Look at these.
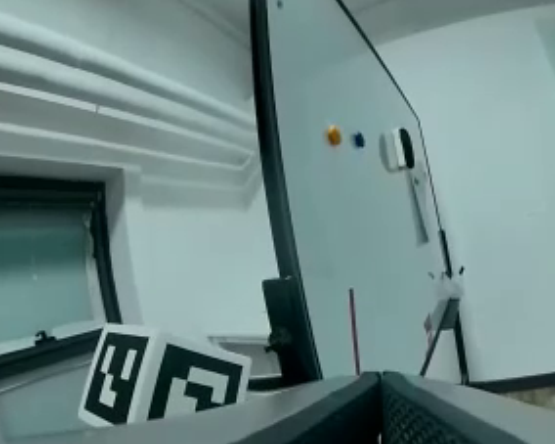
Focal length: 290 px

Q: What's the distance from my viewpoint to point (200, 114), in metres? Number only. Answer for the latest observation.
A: 1.77
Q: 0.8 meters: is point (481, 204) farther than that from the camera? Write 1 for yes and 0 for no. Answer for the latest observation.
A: 1
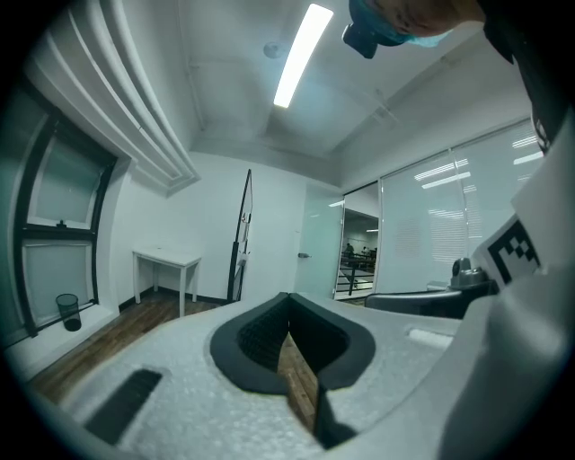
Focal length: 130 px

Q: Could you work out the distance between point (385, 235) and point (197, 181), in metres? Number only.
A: 3.10
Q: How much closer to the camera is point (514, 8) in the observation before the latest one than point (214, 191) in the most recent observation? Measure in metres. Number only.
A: 0.80
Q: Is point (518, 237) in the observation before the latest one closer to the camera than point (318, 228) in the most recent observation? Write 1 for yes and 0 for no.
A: 1
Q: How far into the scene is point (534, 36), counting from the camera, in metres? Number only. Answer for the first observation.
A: 1.18
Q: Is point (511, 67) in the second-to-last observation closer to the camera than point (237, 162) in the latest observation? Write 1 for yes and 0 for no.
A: 1
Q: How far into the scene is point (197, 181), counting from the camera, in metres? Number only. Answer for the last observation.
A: 2.01
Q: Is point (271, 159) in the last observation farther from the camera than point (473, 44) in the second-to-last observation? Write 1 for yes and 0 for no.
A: 1
